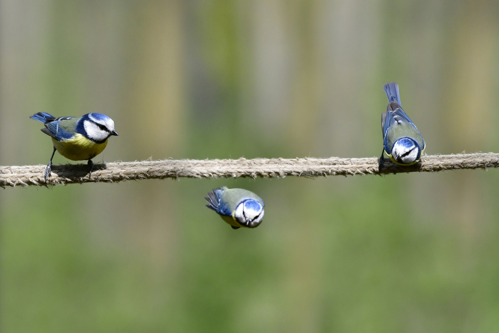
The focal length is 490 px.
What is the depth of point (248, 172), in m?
0.483
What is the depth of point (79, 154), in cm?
55.7
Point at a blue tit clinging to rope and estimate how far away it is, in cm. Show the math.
Location: (399, 131)
Edge pixels: (387, 83), (407, 164)
Size in pixels = √((407 − 387)² + (164 − 83)²) = 83 px
Physical size ≈ 10.5 cm
Depth = focal length × physical size / size in pixels = 490 × 10.5 / 83 = 62.0 cm
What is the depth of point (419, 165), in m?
0.537
